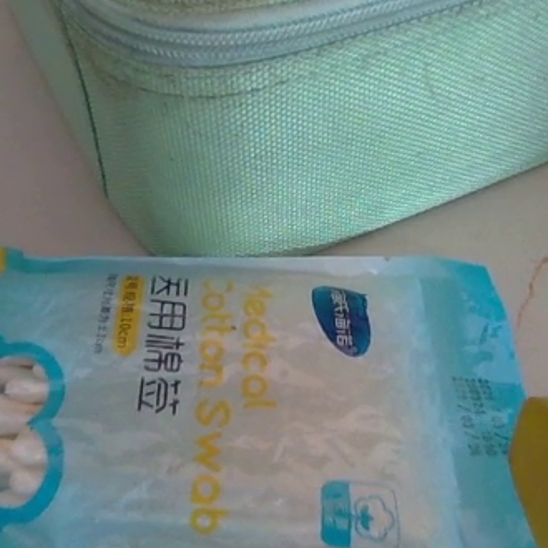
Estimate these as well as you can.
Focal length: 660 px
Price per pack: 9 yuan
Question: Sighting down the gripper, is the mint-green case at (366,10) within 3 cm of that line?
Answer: no

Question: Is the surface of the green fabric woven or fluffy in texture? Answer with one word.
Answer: Woven

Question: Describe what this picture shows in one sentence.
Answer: A blue and clear packet of medical cotton swabs lies on a pale surface in front of a mint-green zipped fabric case.

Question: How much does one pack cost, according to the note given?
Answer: 9 yuan

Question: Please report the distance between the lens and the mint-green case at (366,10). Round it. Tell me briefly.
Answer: The camera is separated from the mint-green case at (366,10) by 15 cm.

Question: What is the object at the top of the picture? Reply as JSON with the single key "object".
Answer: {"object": "zipped fabric case"}

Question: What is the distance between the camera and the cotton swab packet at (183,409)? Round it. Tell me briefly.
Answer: The distance from the camera to the cotton swab packet at (183,409) is 16 cm.

